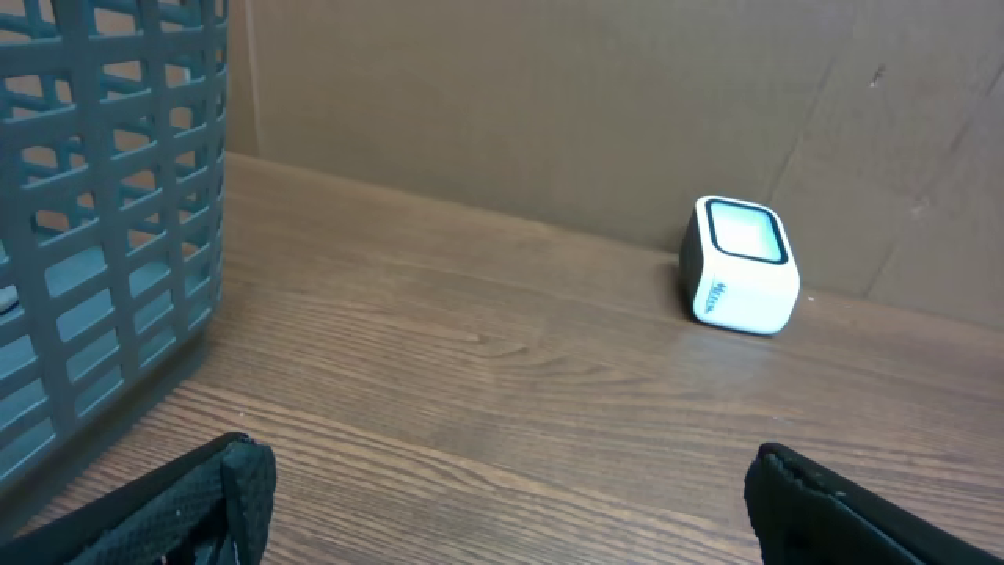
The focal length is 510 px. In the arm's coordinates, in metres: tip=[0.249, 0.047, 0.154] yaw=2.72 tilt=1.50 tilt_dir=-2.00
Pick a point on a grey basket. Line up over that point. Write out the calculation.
Grey basket: pixel (120, 289)
Where the gripper would land: below the image
Gap right in the image: about -0.164 m
Gap up in the image: about 0.129 m
Image right, in the arm's axes = (cos(yaw), sin(yaw)) = (cos(2.72), sin(2.72)) = (-0.912, 0.409)
Image up, in the arm's axes = (-sin(yaw), cos(yaw)) = (-0.409, -0.912)
Move = gap right * image right + gap up * image up = -0.164 * (-0.912, 0.409) + 0.129 * (-0.409, -0.912) = (0.097, -0.185) m
Goal = tip + move = (0.249, 0.047) + (0.097, -0.185) = (0.346, -0.138) m
Distance to move = sqrt(0.097^2 + (-0.185)^2) = 0.209 m
Lined up before moving (within 0.02 m)? 0.209 >= 0.02, so no
